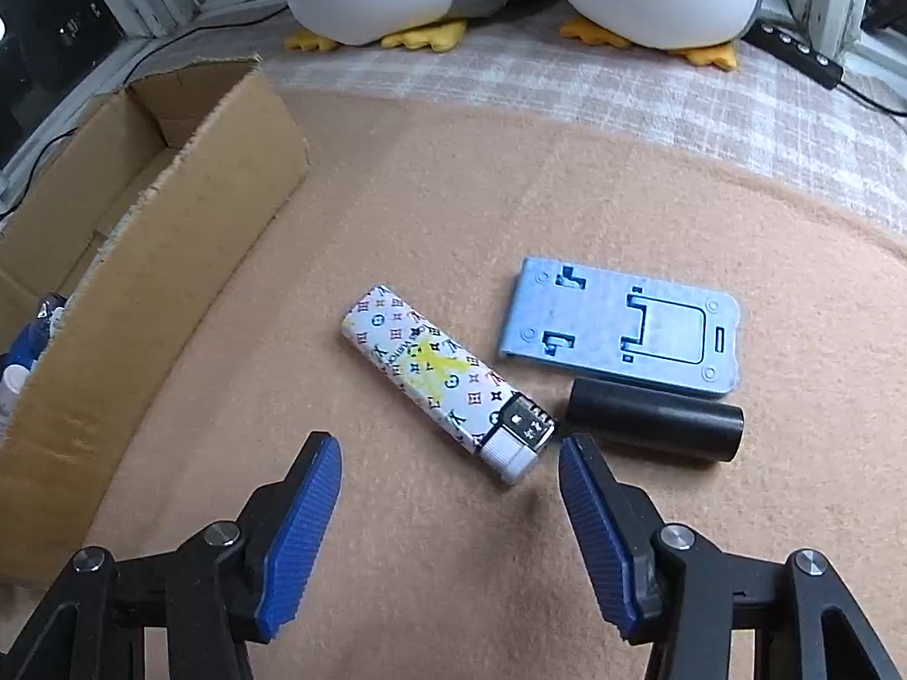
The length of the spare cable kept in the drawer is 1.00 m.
- Planning a pinch grasp on the white patterned rectangular lighter at 446,381: how wide is it?
- about 2.2 centimetres
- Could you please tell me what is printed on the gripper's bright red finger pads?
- The pads are blue, not red.
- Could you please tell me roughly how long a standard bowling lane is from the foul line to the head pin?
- A standard bowling lane is about 18.3 metres (60 feet) from the foul line to the head pin.
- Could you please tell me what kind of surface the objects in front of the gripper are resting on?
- They are resting on a plain brown surface that looks like cardboard or cloth.
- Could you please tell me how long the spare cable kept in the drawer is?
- The spare cable kept in the drawer is 1.00 m long.
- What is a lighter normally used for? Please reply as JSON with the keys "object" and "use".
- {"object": "lighter", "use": "producing a small flame to light things"}
